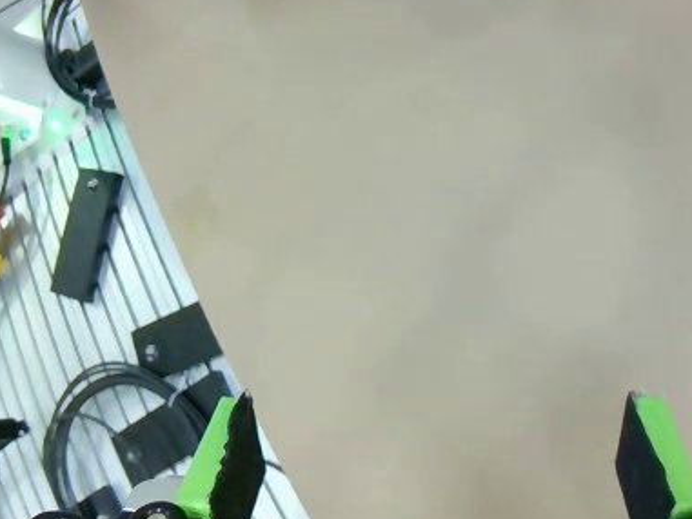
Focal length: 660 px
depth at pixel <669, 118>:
39.3cm
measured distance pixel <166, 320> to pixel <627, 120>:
47.9cm
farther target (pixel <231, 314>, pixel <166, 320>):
pixel <166, 320>
